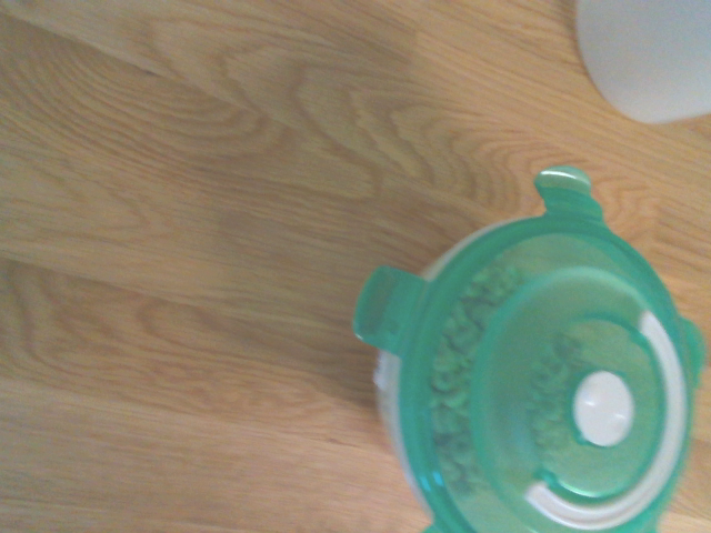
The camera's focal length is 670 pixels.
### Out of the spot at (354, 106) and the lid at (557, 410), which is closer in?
lid at (557, 410)

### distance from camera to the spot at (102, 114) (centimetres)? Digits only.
29.9

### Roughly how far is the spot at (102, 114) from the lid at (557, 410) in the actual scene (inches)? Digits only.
9.0

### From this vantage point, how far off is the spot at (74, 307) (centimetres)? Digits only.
29.6

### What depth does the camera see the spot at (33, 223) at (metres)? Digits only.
0.288

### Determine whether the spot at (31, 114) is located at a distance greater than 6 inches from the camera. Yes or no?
Yes.

